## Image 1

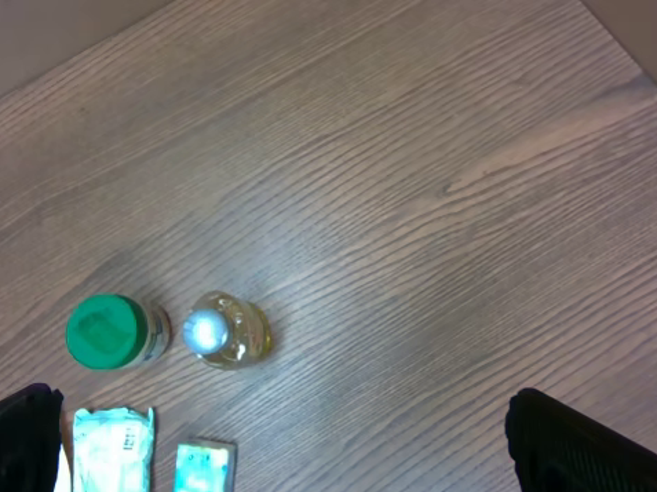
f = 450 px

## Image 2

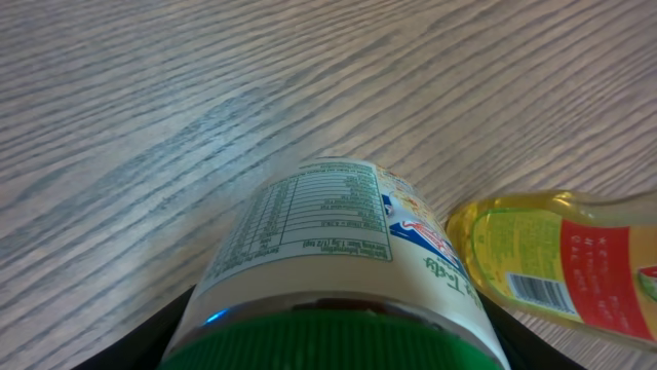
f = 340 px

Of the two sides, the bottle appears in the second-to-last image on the left.
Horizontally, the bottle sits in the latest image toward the right.
